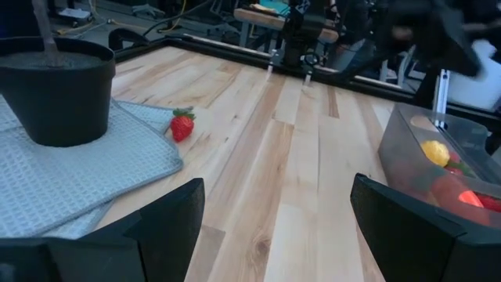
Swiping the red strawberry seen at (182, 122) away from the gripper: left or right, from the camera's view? Left
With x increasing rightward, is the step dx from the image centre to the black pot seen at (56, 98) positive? No
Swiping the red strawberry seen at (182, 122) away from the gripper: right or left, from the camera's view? Left
